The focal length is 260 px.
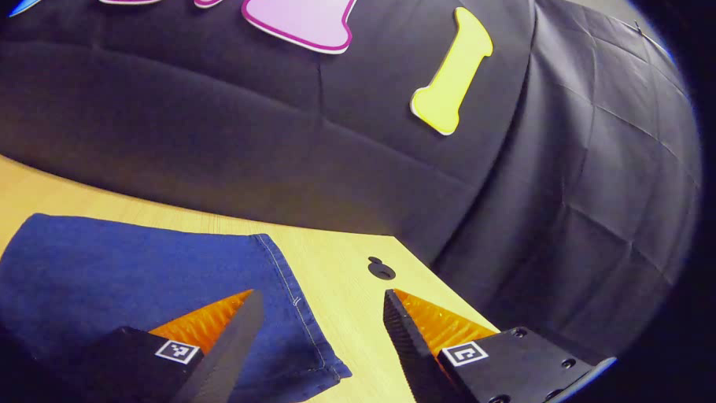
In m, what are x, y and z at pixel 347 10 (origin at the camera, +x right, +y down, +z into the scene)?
(-0.004, -0.281, 0.240)

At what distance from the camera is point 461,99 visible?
1.448 feet

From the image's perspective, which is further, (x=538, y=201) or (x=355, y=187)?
(x=538, y=201)

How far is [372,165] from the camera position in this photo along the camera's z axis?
44.3 cm

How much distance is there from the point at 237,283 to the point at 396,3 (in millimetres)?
500

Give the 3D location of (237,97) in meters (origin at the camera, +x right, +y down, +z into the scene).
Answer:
(-0.147, -0.144, 0.261)

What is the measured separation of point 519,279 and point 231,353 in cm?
82.7

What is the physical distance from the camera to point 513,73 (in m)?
0.491

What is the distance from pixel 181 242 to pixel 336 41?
1.229 ft

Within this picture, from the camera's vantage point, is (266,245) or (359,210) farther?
(359,210)

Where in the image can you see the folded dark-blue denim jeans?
[138,279]

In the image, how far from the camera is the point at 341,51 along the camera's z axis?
0.280 meters

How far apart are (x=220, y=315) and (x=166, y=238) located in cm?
25.5

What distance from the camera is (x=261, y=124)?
302 millimetres

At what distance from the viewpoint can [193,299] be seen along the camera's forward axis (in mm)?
220

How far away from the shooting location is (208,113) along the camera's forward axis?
25.5cm

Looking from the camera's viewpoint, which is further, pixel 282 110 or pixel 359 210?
pixel 359 210

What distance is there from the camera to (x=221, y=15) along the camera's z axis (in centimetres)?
17.9
